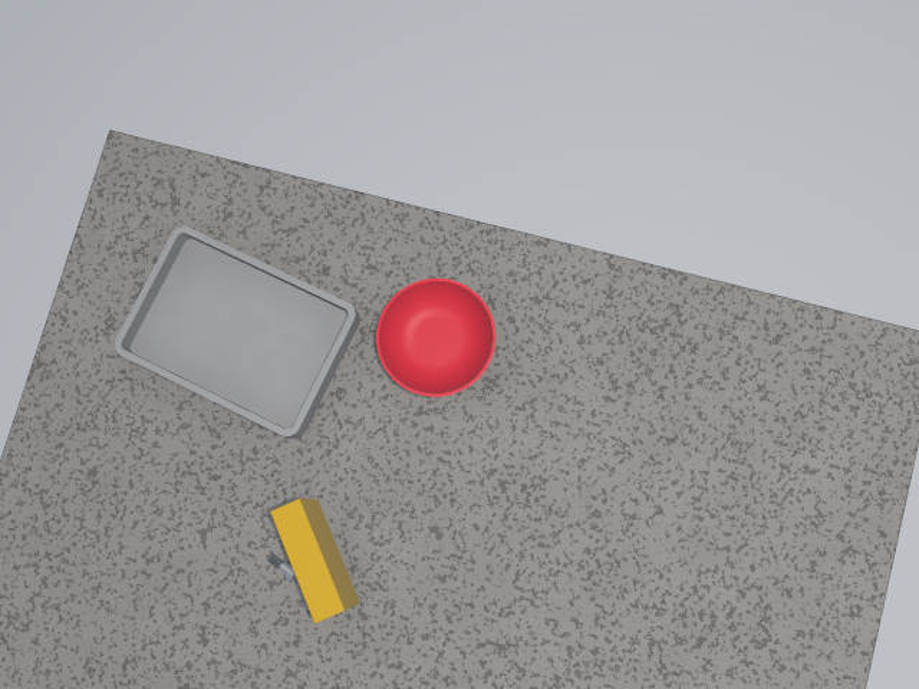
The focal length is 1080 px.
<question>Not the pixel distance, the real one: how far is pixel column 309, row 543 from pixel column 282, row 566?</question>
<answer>Approximately 9.4 cm.</answer>
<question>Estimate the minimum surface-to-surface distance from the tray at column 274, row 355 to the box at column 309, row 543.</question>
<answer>Approximately 6.9 cm.</answer>
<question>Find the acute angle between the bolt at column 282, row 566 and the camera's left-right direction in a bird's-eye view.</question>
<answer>Approximately 34°.</answer>
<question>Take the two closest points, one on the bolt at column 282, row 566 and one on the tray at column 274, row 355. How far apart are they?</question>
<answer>Approximately 12.0 cm.</answer>
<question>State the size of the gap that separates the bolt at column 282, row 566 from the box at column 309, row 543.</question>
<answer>Approximately 1.2 cm.</answer>
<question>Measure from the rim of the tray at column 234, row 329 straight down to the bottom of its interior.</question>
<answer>Approximately 2.5 cm.</answer>
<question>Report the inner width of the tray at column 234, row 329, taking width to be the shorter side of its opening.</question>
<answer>Approximately 14.0 cm.</answer>
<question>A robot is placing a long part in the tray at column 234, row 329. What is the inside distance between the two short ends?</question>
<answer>Approximately 20.7 cm.</answer>
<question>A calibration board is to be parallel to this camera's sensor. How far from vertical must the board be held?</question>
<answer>Approximately 80°.</answer>
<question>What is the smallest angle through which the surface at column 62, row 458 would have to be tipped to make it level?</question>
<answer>Approximately 0°.</answer>
